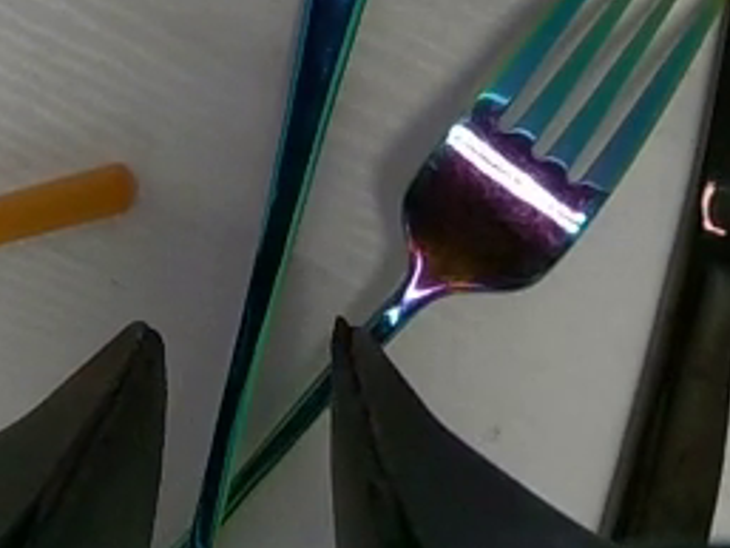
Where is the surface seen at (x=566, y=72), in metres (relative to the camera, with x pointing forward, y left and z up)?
(0.154, -0.028, 0.028)

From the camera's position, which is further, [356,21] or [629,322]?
[629,322]

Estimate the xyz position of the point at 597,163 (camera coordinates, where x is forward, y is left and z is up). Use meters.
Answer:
(0.155, -0.032, 0.015)

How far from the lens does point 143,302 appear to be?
17.4 centimetres

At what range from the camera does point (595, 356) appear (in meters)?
0.182

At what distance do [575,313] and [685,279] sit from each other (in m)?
0.018

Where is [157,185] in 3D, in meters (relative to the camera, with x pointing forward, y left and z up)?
(0.167, 0.032, 0.013)

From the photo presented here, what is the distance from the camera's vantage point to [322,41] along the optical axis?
0.158 meters

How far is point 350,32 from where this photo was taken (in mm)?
158

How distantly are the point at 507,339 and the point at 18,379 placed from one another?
0.259 feet

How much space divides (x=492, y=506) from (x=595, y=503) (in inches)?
4.36

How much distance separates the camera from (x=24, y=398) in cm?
18.0

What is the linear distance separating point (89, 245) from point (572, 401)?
82 millimetres

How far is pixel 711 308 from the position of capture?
17.6 centimetres

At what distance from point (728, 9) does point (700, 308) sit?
0.150ft

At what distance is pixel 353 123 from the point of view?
0.165m

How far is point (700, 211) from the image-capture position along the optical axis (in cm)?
17.0

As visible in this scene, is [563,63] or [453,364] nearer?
[563,63]

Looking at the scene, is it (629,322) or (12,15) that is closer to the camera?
(12,15)

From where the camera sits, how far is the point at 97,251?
171 mm

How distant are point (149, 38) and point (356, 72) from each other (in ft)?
0.100
